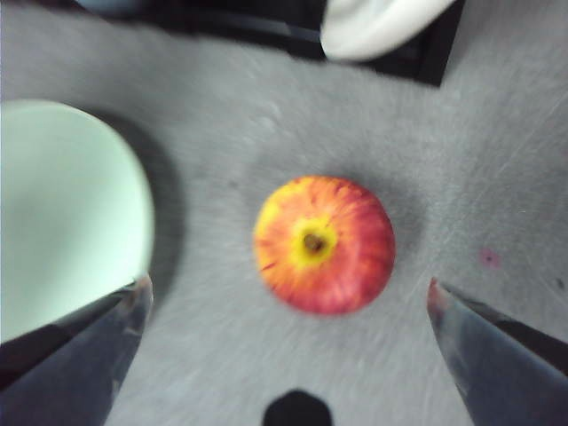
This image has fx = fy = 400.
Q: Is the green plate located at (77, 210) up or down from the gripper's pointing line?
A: Down.
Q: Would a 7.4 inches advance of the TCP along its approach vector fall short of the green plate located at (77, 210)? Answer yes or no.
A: No.
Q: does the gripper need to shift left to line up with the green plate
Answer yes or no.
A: Yes.
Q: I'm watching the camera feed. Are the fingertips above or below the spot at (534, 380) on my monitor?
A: Above.
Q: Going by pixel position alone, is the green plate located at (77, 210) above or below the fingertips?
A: Above.
